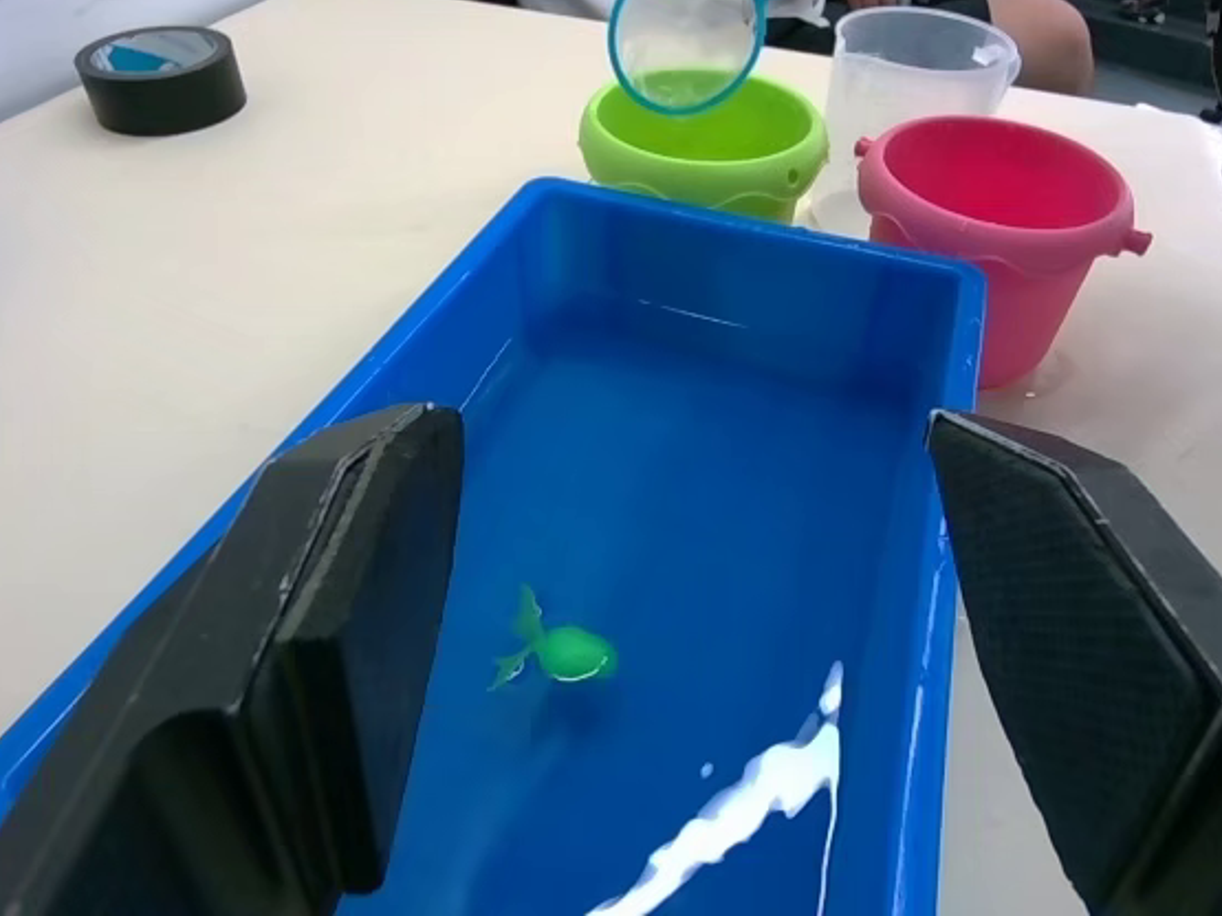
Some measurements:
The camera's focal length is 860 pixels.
### Where would you grab the black tape roll at (155, 80), its right or left side, to pull it out toward the nearest side edge of the image?
(a) left
(b) right
a

### Using pixel coordinates with the origin at the top-left corner, does the black tape roll at (155, 80) have a smaller x value than the green fish at (571, 652)?
(a) yes
(b) no
a

### Suppose the picture is rotated 270 degrees clockwise. Is the pink bucket at (1011, 199) then in the bottom or top half?
(a) bottom
(b) top
b

### If the pink bucket at (1011, 199) were pushed a little toward the left edge of the frame, would it get farther from the centre?
(a) no
(b) yes
a

